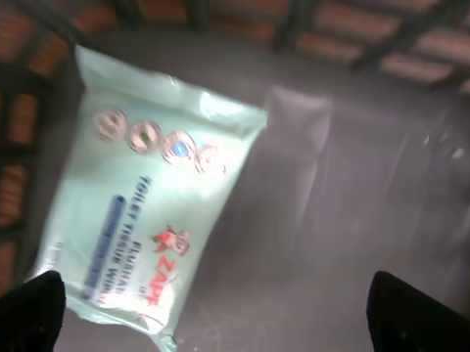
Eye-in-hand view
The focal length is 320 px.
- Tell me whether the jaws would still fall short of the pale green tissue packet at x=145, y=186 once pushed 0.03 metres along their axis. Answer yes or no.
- Yes
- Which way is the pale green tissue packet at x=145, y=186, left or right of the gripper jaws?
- Left
